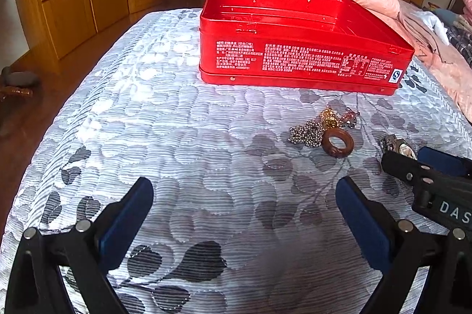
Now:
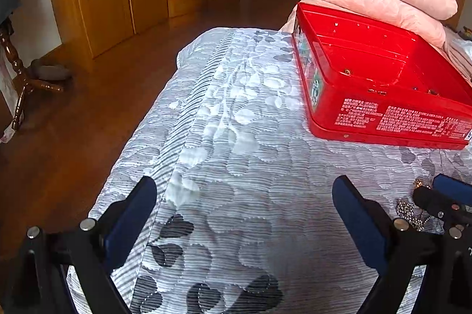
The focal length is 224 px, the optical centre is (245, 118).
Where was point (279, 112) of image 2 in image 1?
[178, 68]
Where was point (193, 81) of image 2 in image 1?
[116, 54]
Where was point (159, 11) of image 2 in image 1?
[120, 8]
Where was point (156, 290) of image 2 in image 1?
[59, 203]
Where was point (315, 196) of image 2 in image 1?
[192, 128]
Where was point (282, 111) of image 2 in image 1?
[181, 66]
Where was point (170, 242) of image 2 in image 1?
[74, 166]
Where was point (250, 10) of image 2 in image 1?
hidden
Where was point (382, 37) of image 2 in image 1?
[305, 2]
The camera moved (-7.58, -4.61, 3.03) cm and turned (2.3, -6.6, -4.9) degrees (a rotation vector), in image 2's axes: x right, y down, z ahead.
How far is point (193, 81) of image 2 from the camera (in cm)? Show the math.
In image 1: (116, 54)
Lens distortion: too large to triangulate
Estimated depth: about 24.8 cm
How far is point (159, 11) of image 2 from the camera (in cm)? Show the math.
In image 1: (120, 8)
Lens distortion: too large to triangulate
Estimated depth: about 151.7 cm
